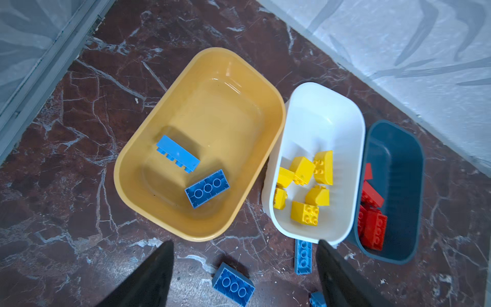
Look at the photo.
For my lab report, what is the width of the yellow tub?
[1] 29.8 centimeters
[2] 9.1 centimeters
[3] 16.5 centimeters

[3] 16.5 centimeters

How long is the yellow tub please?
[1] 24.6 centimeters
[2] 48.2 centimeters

[1] 24.6 centimeters

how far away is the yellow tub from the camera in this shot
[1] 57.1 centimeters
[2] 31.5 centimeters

[2] 31.5 centimeters

